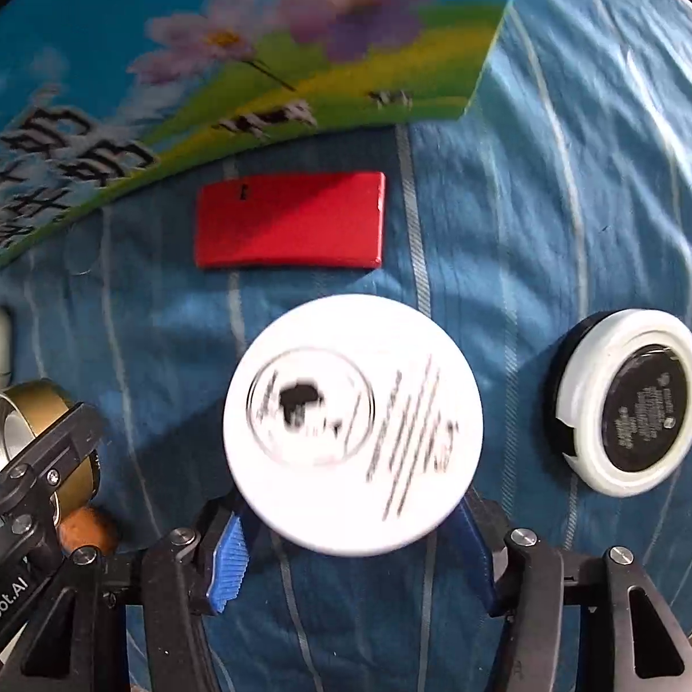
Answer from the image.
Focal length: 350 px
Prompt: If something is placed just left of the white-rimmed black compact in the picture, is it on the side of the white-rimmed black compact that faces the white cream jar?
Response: Yes.

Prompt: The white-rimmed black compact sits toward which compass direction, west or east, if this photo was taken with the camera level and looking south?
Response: West.

